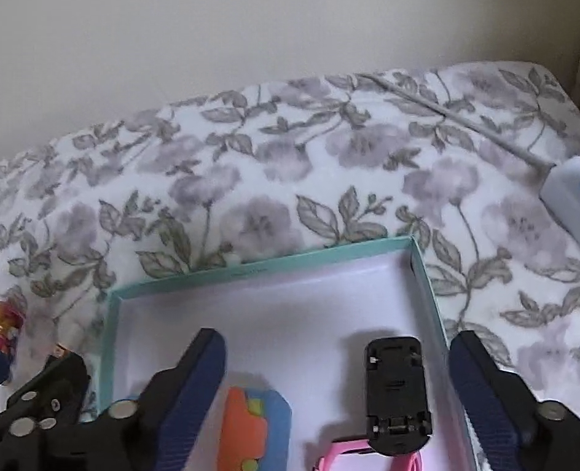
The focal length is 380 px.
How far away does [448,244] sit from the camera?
0.266m

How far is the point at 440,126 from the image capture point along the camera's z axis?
0.331 metres

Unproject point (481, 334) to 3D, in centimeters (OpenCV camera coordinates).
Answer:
(12.6, 6.7, 22.3)

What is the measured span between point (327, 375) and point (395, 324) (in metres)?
0.056

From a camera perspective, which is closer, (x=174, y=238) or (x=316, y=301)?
(x=316, y=301)

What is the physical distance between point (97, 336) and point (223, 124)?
0.253m

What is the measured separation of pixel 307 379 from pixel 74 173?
385 millimetres

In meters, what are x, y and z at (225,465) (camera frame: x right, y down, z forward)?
(-0.041, 0.134, 0.191)

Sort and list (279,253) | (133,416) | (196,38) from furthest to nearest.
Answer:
(196,38)
(279,253)
(133,416)

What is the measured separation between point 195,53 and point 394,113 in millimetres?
245

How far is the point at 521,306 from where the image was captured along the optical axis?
225mm

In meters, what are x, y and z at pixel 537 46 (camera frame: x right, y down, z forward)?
(0.314, -0.249, 0.369)

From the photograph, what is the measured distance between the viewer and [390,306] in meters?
0.247

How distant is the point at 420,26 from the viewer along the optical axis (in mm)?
372

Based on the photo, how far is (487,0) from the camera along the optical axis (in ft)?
1.100

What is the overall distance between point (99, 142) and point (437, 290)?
0.437 m

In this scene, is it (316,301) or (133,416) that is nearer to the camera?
(133,416)

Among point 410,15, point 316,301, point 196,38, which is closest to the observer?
point 316,301

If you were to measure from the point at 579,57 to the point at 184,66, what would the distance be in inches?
20.86

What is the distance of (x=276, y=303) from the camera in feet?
0.876

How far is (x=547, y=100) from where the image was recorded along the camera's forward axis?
0.330 m

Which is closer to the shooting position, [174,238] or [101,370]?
[101,370]

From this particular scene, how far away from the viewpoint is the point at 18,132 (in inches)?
19.13
